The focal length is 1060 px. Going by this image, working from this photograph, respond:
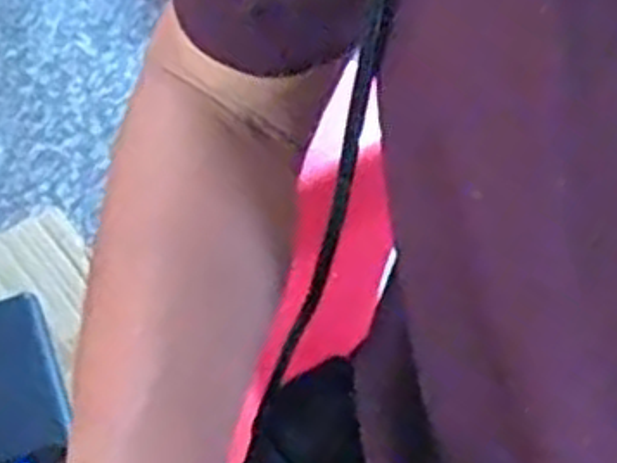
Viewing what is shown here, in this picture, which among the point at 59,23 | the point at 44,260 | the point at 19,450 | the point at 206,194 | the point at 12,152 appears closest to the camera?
the point at 206,194

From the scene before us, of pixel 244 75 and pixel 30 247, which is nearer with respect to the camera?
pixel 244 75

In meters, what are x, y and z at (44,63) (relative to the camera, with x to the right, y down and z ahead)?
(-0.286, -0.182, 1.164)

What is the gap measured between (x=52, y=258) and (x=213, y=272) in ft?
1.648

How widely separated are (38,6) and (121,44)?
111mm

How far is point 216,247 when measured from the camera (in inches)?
12.69

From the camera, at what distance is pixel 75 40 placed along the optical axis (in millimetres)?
1185

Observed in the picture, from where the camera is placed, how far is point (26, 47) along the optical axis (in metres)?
1.177

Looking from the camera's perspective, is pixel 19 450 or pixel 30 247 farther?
pixel 30 247

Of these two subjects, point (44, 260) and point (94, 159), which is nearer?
point (44, 260)

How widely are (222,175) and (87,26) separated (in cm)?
91.6

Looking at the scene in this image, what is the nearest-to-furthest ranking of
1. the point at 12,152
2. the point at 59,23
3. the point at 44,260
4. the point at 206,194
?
the point at 206,194 → the point at 44,260 → the point at 12,152 → the point at 59,23

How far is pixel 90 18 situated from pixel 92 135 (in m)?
0.174

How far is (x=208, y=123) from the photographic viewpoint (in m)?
0.344

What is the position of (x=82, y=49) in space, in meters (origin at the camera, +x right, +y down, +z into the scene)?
(-0.248, -0.200, 1.178)

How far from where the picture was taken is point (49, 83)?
45.31 inches

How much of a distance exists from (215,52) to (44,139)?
0.809 metres

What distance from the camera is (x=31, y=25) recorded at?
1200 mm

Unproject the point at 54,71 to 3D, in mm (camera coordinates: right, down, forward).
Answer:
(-273, -172, 1157)

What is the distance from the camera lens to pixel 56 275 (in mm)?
783

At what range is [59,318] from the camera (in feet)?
2.499

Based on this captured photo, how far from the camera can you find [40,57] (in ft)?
3.828

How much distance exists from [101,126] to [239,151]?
802 mm
